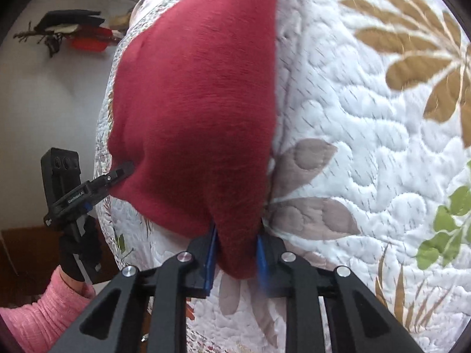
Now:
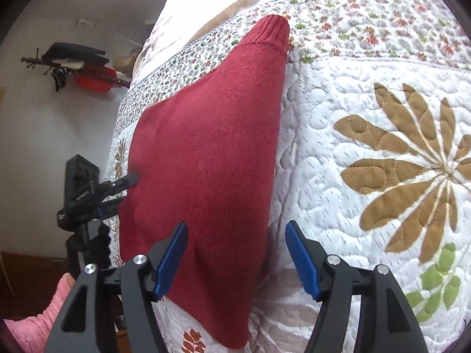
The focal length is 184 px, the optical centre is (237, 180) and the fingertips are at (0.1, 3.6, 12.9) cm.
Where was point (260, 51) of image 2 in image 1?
out of view
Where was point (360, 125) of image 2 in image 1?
[366, 5]
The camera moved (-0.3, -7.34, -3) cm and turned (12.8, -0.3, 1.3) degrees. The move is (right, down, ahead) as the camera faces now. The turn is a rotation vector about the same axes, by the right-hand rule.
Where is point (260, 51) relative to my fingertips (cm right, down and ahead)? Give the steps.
Same point in image 1: out of view, so can't triangulate
Depth ≈ 13.4 cm
Right of the camera ≈ 2.0 cm
Down from the camera ≈ -11.6 cm
From the fingertips = (right, down, depth) - fingertips = (2.0, -11.6, 13.4) - (0.1, 3.6, 12.9) = (1.9, -15.2, 0.5) cm
If I closed now, would that point be between the fingertips? no
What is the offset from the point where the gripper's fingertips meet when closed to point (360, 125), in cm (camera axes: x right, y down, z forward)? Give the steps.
Same point in image 1: (366, 5)
Lens distortion: too large to triangulate
Depth ≈ 11.5 cm
Right of the camera ≈ 9.6 cm
Down from the camera ≈ -4.3 cm
From the fingertips = (right, down, depth) - fingertips = (9.6, -4.3, 11.5) - (0.1, 3.6, 12.9) = (9.5, -7.9, -1.4) cm
If I closed now, would that point be between the fingertips? no
